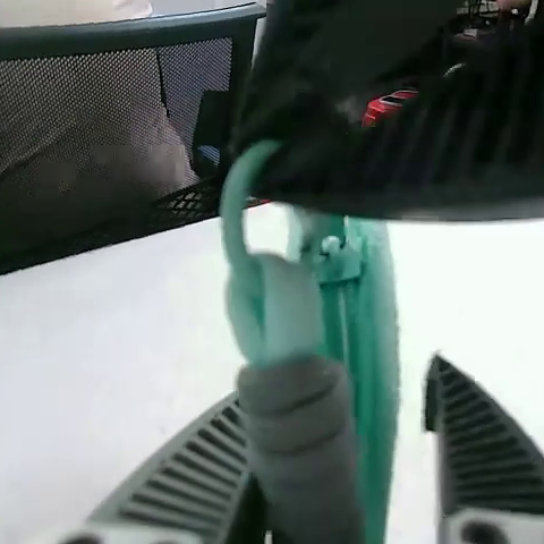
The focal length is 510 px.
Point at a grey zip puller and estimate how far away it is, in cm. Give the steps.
Position in the image: (296, 402)
Edges: (250, 462), (356, 447)
Span in pixels = √((356 - 250)² + (462 - 447)²) = 107 px
Physical span ≈ 1.8 cm
Depth = focal length × physical span / span in pixels = 510 × 1.8 / 107 = 8.6 cm
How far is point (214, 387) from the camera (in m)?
0.358
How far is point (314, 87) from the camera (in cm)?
7.1
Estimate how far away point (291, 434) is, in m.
0.081
